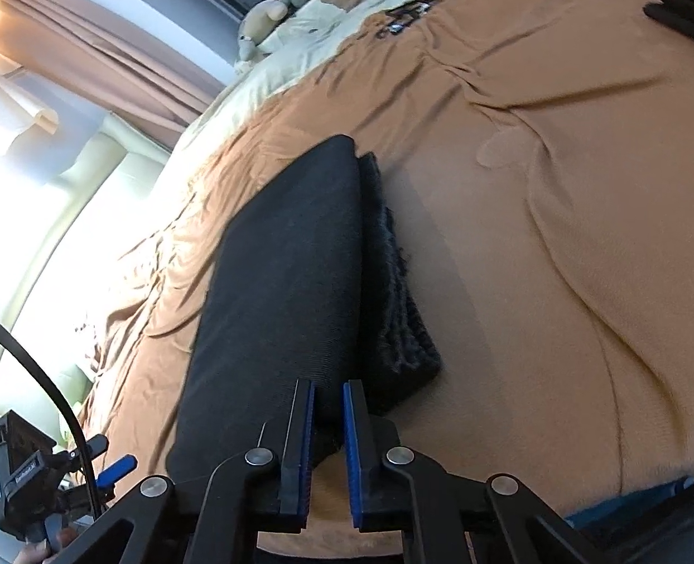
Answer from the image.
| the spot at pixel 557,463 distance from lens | 12 centimeters. |
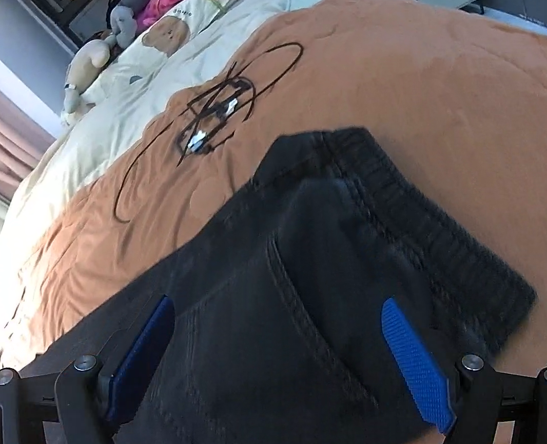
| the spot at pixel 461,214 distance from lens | 22 centimeters. |
